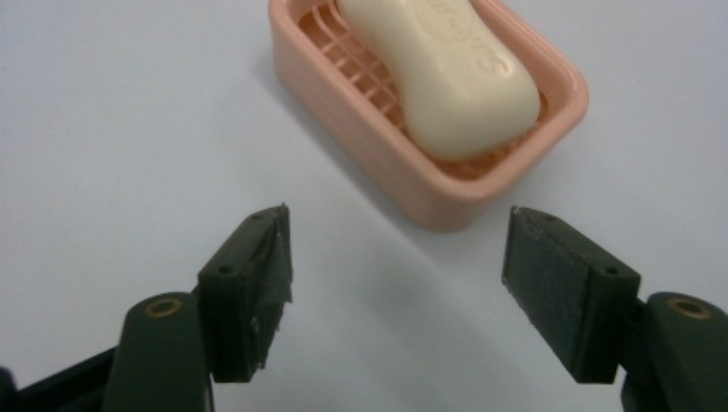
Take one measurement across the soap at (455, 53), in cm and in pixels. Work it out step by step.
Physical size ≈ 3.9 cm
Endpoints: (397, 87), (492, 32)
Size in pixels = √((492 − 397)² + (87 − 32)²) = 110 px
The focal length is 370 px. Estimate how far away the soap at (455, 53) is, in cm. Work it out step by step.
Distance = focal length × physical size ÷ size in pixels = 370 × 3.9 ÷ 110 = 13.1 cm
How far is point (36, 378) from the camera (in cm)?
12.7
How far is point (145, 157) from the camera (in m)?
0.155
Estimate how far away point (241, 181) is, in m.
0.155
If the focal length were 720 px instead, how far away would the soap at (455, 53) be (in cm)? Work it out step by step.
Distance = focal length × physical size ÷ size in pixels = 720 × 3.9 ÷ 110 = 25.5 cm
